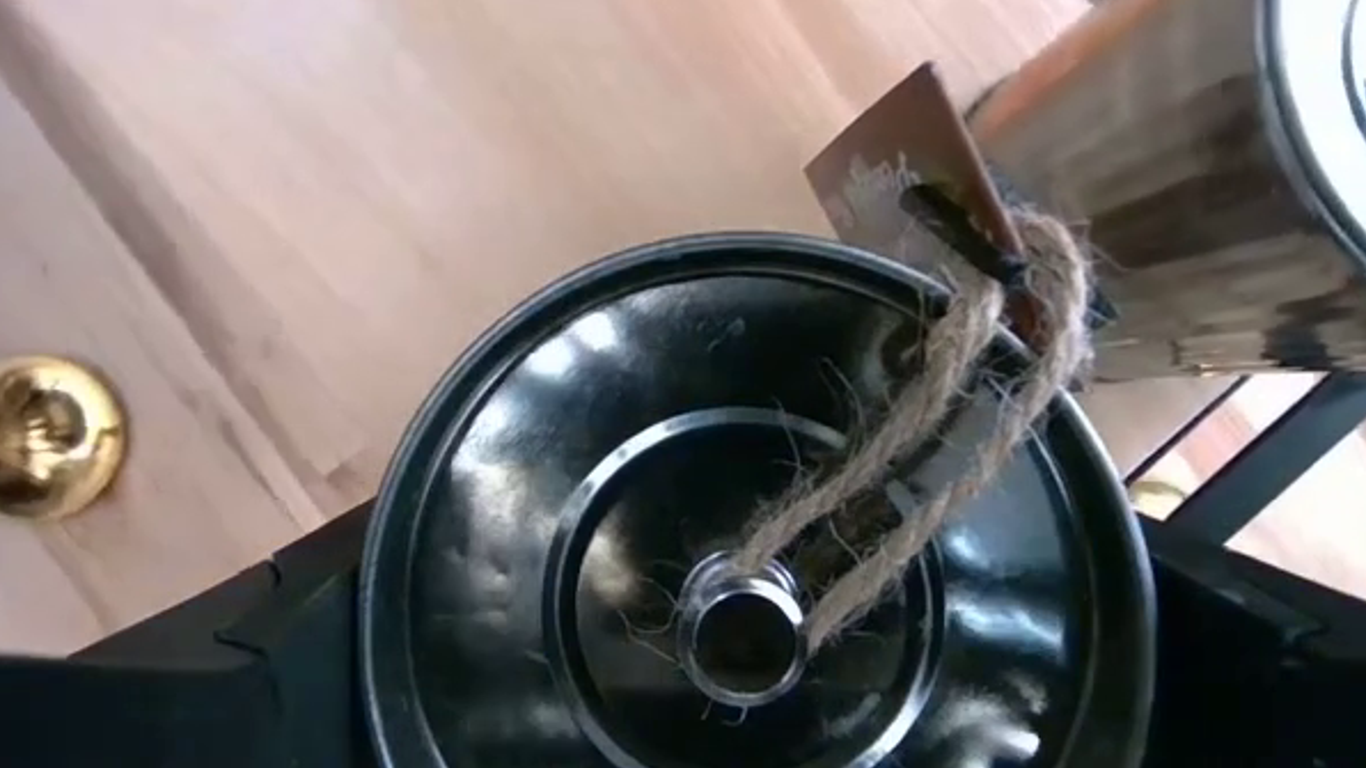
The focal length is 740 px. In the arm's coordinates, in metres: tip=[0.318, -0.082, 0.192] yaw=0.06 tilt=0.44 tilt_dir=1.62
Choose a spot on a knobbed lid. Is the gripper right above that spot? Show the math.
Knobbed lid: pixel (1323, 51)
Where the gripper would land: (739, 489)
Error right in the image: about 0.063 m
Error up in the image: about 0.051 m
Image right, in the arm's axes = (cos(yaw), sin(yaw)) = (cos(0.06), sin(0.06)) = (0.998, 0.060)
Image up, in the arm's axes = (-sin(yaw), cos(yaw)) = (-0.060, 0.998)
Move = error right * image right + error up * image up = 0.063 * (0.998, 0.060) + 0.051 * (-0.060, 0.998) = (0.060, 0.055) m
Target = tip + move = (0.318, -0.082) + (0.060, 0.055) = (0.378, -0.027) m
Distance to move = sqrt(0.060^2 + 0.055^2) = 0.081 m
Lined up (within 0.02 m)? 0.081 >= 0.02, so no
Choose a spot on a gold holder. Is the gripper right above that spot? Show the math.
Gold holder: pixel (28, 443)
Where the gripper would land: (739, 489)
Error right in the image: about -0.259 m
Error up in the image: about 0.000 m
Image right, in the arm's axes = (cos(yaw), sin(yaw)) = (cos(0.06), sin(0.06)) = (0.998, 0.060)
Image up, in the arm's axes = (-sin(yaw), cos(yaw)) = (-0.060, 0.998)
Move = error right * image right + error up * image up = -0.259 * (0.998, 0.060) + 0.000 * (-0.060, 0.998) = (-0.258, -0.016) m
Target = tip + move = (0.318, -0.082) + (-0.258, -0.016) = (0.060, -0.098) m
Distance to move = sqrt((-0.258)^2 + (-0.016)^2) = 0.258 m
Lined up (within 0.02 m)? 0.258 >= 0.02, so no
